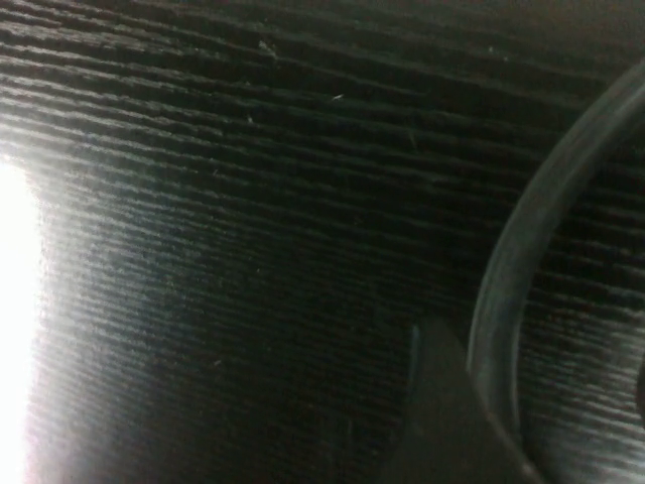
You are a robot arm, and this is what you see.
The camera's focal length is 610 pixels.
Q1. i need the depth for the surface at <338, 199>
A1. 15.2 cm

